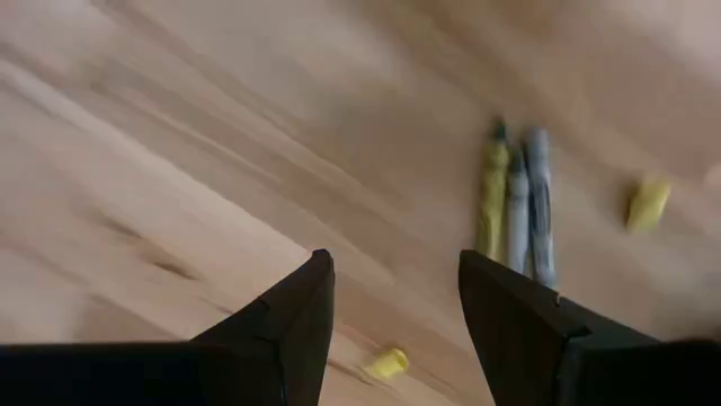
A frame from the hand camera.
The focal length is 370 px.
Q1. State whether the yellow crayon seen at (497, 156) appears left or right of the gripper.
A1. right

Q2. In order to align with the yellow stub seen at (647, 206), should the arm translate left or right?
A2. right

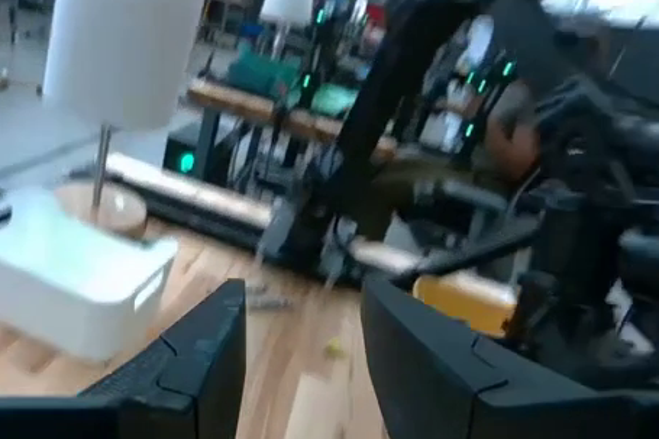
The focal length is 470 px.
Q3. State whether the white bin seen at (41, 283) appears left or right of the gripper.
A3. left

